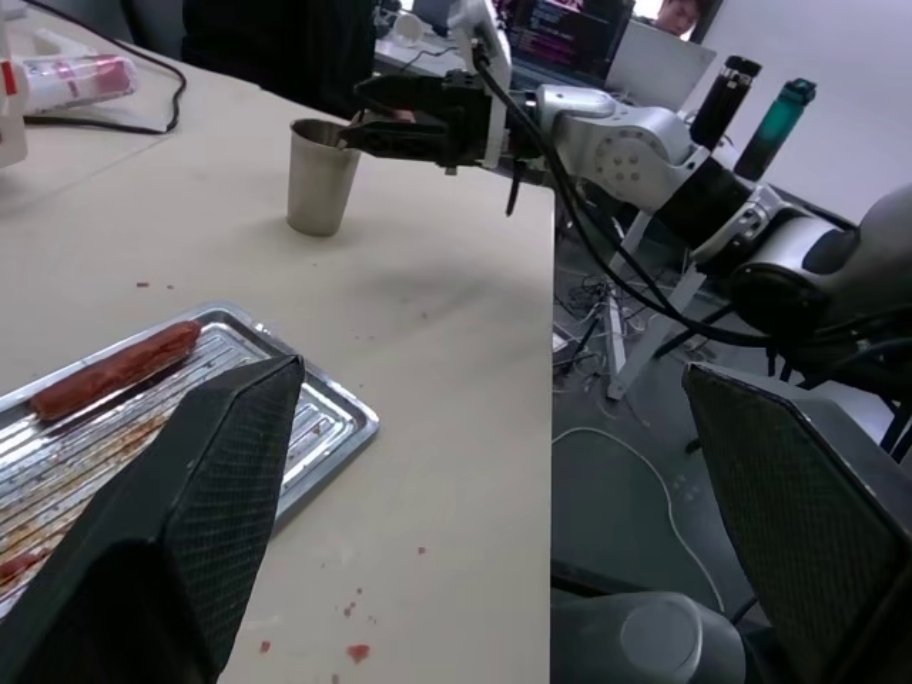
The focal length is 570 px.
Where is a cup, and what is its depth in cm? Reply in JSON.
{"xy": [321, 174], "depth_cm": 44.9}
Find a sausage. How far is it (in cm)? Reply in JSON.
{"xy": [128, 366], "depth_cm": 29.2}
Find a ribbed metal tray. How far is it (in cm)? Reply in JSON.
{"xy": [54, 463], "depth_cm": 24.8}
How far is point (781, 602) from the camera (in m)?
0.072
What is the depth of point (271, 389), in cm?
8.6
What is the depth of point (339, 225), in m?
0.499
